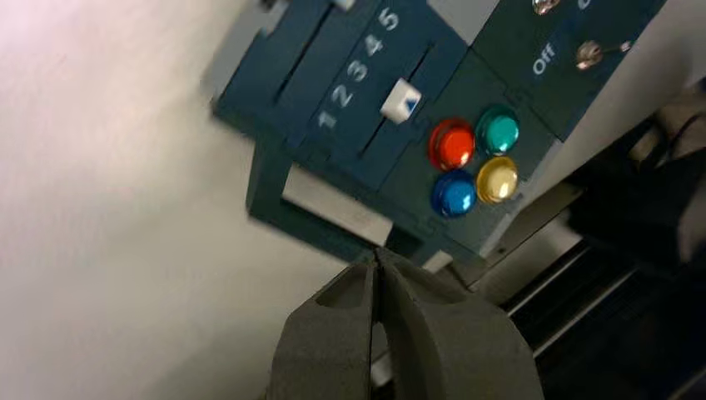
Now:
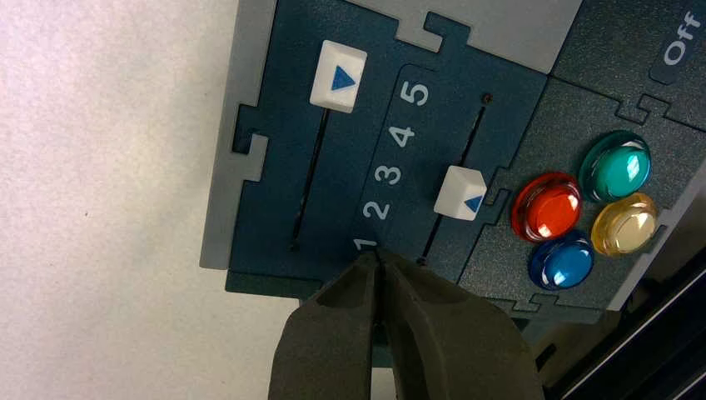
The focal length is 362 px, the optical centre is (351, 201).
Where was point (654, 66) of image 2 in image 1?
[528, 70]
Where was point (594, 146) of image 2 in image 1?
[488, 110]
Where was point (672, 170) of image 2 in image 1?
[528, 150]
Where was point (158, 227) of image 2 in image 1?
[128, 98]
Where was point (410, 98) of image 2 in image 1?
[385, 21]
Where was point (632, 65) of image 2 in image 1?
[516, 63]
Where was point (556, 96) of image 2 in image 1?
[471, 64]
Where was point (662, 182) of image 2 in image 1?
[522, 157]
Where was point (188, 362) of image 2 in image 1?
[100, 250]
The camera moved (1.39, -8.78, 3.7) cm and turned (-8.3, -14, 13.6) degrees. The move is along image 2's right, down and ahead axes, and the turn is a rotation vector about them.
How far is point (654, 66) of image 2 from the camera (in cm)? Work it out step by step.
In image 1: (528, 70)
Lens distortion: small
Corrected for the turn = (528, 70) rotated by (8.3, 14, -13.6) degrees = (621, -83)
Parallax in y = -83 - 66 = -149 px
Pixels from centre = -83 - 201 = -284 px
Depth = (focal length * move down - pixels from centre * move ahead) / parallax = (362 * (-8.78) - (-284) * 3.7) / (-149) = (-3178.36 - (-1050.8)) / (-149) = -2127.56 / (-149) = 14.3 cm
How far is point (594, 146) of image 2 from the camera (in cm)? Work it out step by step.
In image 1: (488, 110)
Lens distortion: small
Corrected for the turn = (488, 110) rotated by (8.3, 14, -13.6) degrees = (575, -13)
Parallax in y = -13 - 146 = -159 px
Pixels from centre = -13 - 201 = -214 px
Depth = (focal length * move down - pixels from centre * move ahead) / parallax = (362 * (-8.78) - (-214) * 3.7) / (-159) = (-3178.36 - (-791.8)) / (-159) = -2386.56 / (-159) = 15.0 cm
